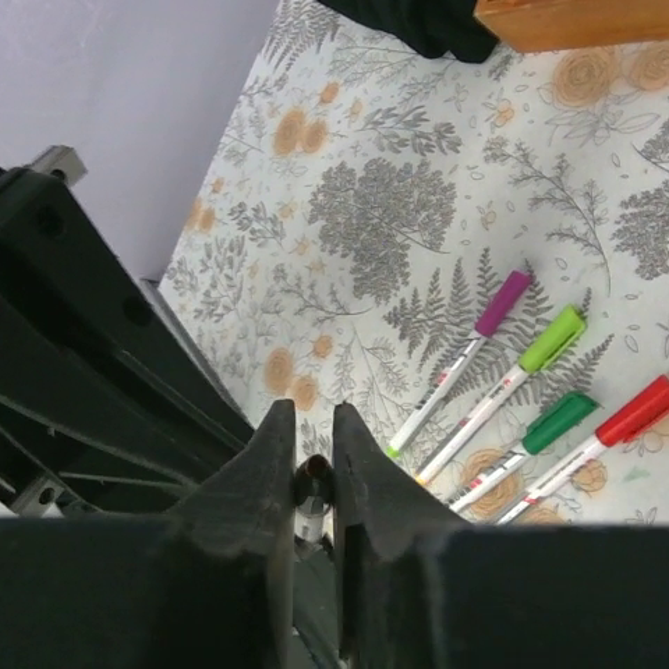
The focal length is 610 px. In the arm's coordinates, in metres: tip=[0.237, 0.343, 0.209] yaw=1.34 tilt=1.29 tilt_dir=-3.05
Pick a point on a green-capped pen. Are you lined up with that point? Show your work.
Green-capped pen: pixel (574, 404)
Where the gripper would land, going straight down: (648, 456)
Gap right in the image ~ -0.028 m
Gap up in the image ~ 0.027 m
Image right, in the arm's axes = (cos(yaw), sin(yaw)) = (cos(1.34), sin(1.34)) = (0.229, 0.973)
Image up, in the arm's axes = (-sin(yaw), cos(yaw)) = (-0.973, 0.229)
Move = gap right * image right + gap up * image up = -0.028 * (0.229, 0.973) + 0.027 * (-0.973, 0.229) = (-0.033, -0.021) m
Target = tip + move = (0.237, 0.343) + (-0.033, -0.021) = (0.204, 0.322) m
Length of the move = sqrt((-0.033)**2 + (-0.021)**2) = 0.039 m
Lined up (within 0.02 m)? 0.039 >= 0.02, so no
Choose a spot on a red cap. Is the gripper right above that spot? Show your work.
Red cap: pixel (657, 400)
Where the gripper would land, going straight down: (648, 456)
Gap right in the image ~ 0.011 m
Gap up in the image ~ 0.024 m
Image right, in the arm's axes = (cos(yaw), sin(yaw)) = (cos(1.34), sin(1.34)) = (0.229, 0.973)
Image up, in the arm's axes = (-sin(yaw), cos(yaw)) = (-0.973, 0.229)
Move = gap right * image right + gap up * image up = 0.011 * (0.229, 0.973) + 0.024 * (-0.973, 0.229) = (-0.021, 0.016) m
Target = tip + move = (0.237, 0.343) + (-0.021, 0.016) = (0.216, 0.359) m
Length of the move = sqrt((-0.021)**2 + 0.016**2) = 0.026 m
Lined up (within 0.02 m)? 0.026 >= 0.02, so no
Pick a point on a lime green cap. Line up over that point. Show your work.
Lime green cap: pixel (567, 326)
Where the gripper would land, going straight down: (648, 456)
Gap right in the image ~ -0.027 m
Gap up in the image ~ 0.068 m
Image right, in the arm's axes = (cos(yaw), sin(yaw)) = (cos(1.34), sin(1.34)) = (0.229, 0.973)
Image up, in the arm's axes = (-sin(yaw), cos(yaw)) = (-0.973, 0.229)
Move = gap right * image right + gap up * image up = -0.027 * (0.229, 0.973) + 0.068 * (-0.973, 0.229) = (-0.072, -0.011) m
Target = tip + move = (0.237, 0.343) + (-0.072, -0.011) = (0.165, 0.332) m
Length of the move = sqrt((-0.072)**2 + (-0.011)**2) = 0.073 m
Lined up before the move (within 0.02 m)? 0.073 >= 0.02, so no
